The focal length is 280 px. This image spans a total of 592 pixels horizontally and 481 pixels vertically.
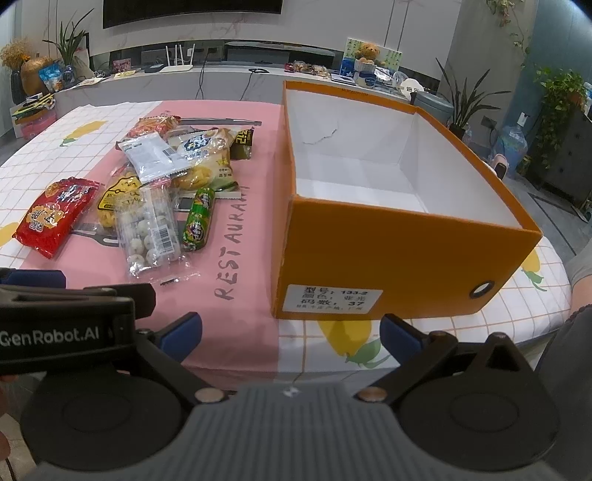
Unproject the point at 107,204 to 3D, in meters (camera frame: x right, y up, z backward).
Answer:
(-0.196, 0.048, -0.244)

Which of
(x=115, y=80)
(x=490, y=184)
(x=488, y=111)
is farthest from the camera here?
(x=488, y=111)

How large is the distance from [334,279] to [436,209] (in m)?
0.229

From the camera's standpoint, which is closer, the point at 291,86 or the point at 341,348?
the point at 341,348

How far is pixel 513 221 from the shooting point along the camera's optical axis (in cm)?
18.9

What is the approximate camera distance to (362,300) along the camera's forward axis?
199 mm

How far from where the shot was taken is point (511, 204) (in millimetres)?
193

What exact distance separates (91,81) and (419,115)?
6.577 feet

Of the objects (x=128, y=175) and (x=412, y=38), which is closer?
(x=128, y=175)

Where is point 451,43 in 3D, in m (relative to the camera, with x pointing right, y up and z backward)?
(1.101, 1.434, -1.278)

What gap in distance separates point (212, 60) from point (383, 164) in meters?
1.611

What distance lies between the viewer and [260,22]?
1.269m

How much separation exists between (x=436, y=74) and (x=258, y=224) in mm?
1994

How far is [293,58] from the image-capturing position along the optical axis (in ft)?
4.907

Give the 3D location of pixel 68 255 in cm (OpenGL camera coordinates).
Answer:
(-23.5, -0.6, -22.2)

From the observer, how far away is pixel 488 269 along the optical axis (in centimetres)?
18.2

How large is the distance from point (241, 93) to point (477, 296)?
1.582m

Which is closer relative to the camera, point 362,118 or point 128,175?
point 128,175

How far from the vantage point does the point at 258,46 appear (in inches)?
55.50

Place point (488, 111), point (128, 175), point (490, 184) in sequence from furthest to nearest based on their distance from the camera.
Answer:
point (488, 111) → point (128, 175) → point (490, 184)

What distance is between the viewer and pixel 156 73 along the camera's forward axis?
1.258m

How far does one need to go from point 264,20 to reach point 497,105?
1.861 m

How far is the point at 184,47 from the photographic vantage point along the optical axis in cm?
131.1
